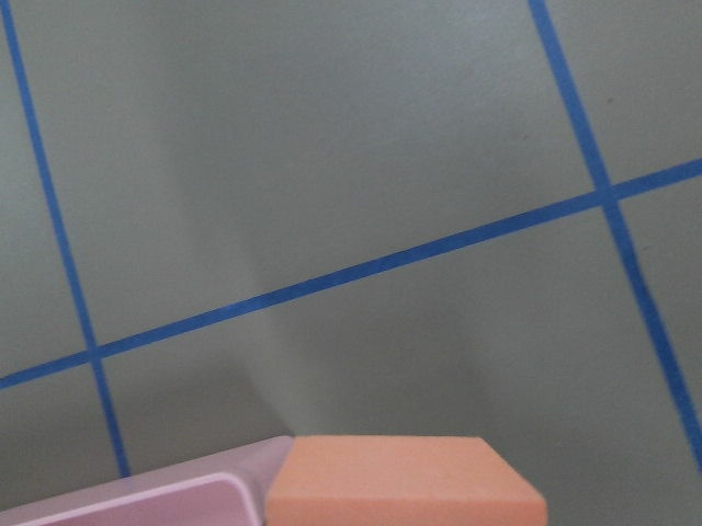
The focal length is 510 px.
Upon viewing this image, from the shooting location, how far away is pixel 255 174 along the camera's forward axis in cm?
37.6

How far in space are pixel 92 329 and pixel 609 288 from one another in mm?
383

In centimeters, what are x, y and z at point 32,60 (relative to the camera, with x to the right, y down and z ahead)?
(-27.1, -17.0, 42.8)

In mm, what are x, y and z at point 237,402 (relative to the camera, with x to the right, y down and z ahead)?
(-84, 105, 376)

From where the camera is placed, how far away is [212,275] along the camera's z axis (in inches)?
15.07

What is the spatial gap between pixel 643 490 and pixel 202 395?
0.304 m

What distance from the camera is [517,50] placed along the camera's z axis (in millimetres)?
333

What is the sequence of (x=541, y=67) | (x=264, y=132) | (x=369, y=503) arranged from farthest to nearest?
1. (x=264, y=132)
2. (x=541, y=67)
3. (x=369, y=503)

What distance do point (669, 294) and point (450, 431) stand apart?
16.2cm

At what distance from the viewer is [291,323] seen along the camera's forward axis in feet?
1.204

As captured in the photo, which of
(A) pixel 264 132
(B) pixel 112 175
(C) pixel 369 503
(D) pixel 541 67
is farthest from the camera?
(B) pixel 112 175

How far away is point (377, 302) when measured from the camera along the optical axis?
0.352m

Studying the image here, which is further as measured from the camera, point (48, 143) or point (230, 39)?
point (48, 143)

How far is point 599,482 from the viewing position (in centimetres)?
31.6

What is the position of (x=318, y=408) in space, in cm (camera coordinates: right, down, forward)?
(-2.3, 10.5, 36.1)

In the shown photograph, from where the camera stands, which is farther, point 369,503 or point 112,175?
point 112,175

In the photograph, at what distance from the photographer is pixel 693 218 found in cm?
30.6

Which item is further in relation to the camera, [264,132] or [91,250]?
[91,250]

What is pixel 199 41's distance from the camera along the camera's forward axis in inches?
15.34

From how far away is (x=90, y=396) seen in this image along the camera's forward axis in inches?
16.00

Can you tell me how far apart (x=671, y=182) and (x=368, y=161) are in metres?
0.192

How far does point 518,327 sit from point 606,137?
5.21 inches

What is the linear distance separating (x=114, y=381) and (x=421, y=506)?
0.352 m
